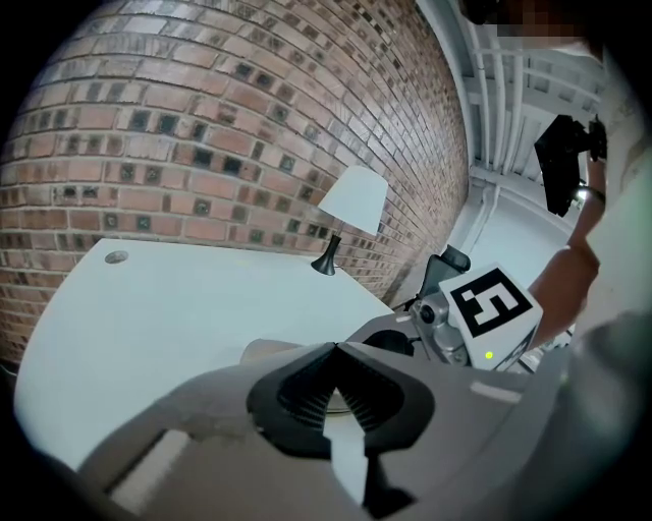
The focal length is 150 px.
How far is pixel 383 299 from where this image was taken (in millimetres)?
1562

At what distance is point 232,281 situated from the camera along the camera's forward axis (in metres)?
0.306

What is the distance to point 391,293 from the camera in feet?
5.370

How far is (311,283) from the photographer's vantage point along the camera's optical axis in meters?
0.445

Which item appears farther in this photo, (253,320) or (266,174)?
(266,174)

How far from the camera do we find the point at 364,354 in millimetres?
87

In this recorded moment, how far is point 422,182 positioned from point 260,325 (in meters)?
1.183

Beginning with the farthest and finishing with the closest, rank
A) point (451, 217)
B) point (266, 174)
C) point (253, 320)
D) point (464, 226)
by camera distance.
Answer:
point (464, 226)
point (451, 217)
point (266, 174)
point (253, 320)

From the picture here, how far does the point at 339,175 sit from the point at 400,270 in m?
1.187

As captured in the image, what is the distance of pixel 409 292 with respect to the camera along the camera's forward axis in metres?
2.223

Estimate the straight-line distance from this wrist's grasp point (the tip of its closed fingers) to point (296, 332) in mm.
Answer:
186

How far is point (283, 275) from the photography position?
0.421 metres

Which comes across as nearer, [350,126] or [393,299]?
[350,126]

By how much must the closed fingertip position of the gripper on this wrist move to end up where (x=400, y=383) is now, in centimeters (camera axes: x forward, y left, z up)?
(-5.8, -2.2, 0.3)

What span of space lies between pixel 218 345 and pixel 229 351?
0.019m

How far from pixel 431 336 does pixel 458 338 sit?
0.080 feet

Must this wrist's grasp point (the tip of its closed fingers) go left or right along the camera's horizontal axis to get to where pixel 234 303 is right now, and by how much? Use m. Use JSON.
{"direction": "left", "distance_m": 0.186}

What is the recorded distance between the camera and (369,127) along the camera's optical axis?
1.528ft

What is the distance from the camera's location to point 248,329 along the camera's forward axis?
8.81 inches

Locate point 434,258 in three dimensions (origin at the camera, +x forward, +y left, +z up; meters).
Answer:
(1.224, -0.933, 0.043)

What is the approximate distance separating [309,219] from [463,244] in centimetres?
264.2

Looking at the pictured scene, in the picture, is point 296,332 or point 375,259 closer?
point 296,332

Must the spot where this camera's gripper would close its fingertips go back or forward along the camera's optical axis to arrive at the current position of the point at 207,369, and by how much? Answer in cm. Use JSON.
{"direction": "forward", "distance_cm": 2.7}

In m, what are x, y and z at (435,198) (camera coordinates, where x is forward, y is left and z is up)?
(1.144, -0.929, 0.575)

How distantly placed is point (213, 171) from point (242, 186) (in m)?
0.086

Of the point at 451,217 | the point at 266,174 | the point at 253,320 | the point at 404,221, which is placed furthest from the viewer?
the point at 451,217

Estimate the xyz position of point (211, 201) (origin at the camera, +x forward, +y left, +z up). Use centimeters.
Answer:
(32.5, 30.8, 16.1)
